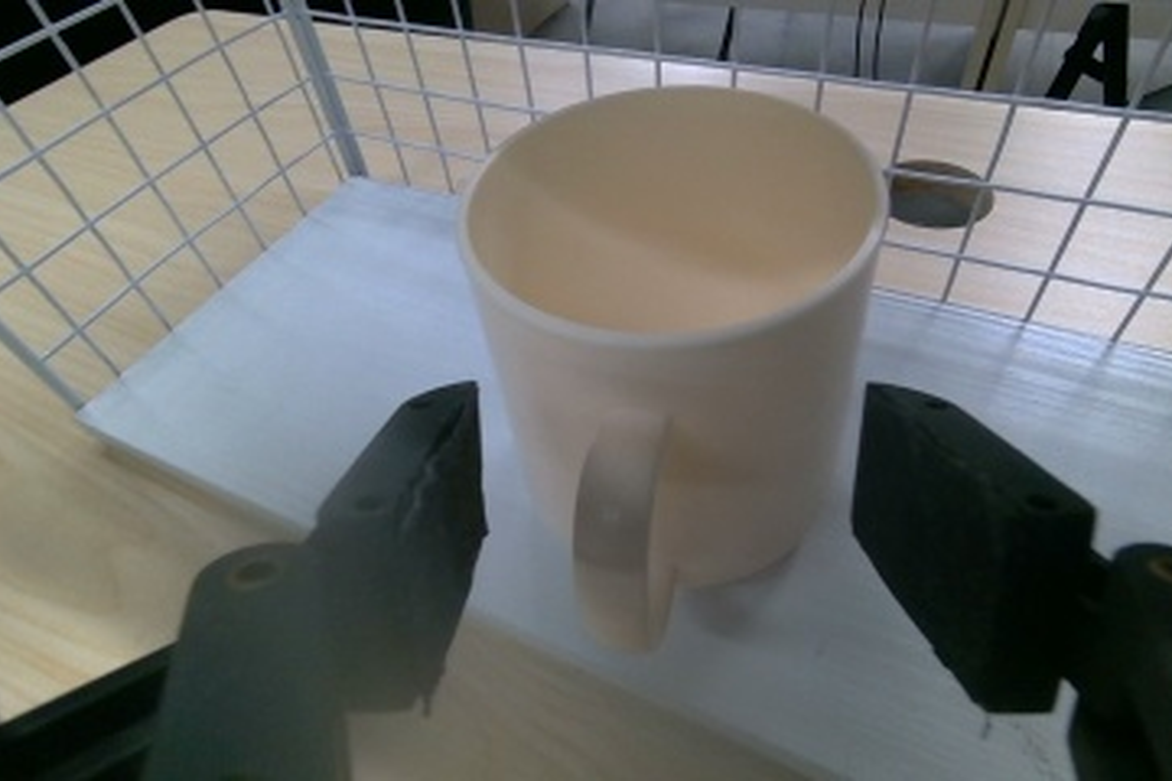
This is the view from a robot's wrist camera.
Input: Give me a length estimate for the cup at x=672, y=213. Report lengths in centimetres. Number only.
Output: 11.1
Input: the cup at x=672, y=213, width
Report lengths in centimetres. Number only.
Output: 6.9
